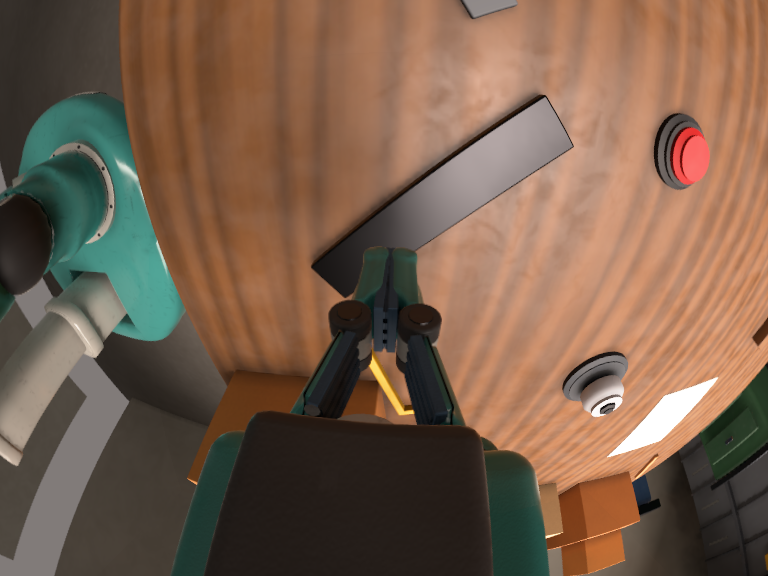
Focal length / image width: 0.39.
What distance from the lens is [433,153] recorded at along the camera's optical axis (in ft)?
0.73

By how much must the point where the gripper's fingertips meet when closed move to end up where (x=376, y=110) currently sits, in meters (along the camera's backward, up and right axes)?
(-0.070, 0.137, -0.008)

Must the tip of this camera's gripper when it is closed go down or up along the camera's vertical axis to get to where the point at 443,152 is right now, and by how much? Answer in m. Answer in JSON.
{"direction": "up", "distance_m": 0.108}

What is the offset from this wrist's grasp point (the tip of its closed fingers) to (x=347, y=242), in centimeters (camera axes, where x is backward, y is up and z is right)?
(-13.0, 4.0, -3.5)

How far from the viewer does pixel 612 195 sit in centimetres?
21.7

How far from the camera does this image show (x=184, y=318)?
1.69 metres

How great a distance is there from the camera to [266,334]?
375 millimetres

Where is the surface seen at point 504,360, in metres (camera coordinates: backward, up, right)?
(-0.362, -0.094, 0.157)

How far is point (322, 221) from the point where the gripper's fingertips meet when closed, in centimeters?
15.8

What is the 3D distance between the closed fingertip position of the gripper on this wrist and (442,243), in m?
0.15

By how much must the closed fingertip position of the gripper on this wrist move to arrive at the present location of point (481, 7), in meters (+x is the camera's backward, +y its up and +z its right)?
(-0.003, 0.200, 0.068)

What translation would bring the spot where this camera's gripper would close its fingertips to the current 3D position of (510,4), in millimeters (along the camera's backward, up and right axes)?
(3, 204, 89)

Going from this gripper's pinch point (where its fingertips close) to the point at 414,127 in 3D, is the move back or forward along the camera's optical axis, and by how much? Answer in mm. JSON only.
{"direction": "forward", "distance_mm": 76}

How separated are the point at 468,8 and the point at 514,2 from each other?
37 mm

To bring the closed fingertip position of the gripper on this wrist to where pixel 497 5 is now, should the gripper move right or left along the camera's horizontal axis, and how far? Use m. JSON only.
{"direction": "right", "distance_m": 0.080}

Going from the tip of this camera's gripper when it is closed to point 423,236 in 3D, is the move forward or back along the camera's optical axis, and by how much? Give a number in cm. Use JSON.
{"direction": "forward", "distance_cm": 11.9}

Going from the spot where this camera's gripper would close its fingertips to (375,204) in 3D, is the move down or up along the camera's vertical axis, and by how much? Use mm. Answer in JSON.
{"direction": "up", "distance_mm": 72}

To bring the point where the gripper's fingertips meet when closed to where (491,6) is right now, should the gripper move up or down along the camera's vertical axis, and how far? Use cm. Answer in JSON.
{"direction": "up", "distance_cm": 20.1}
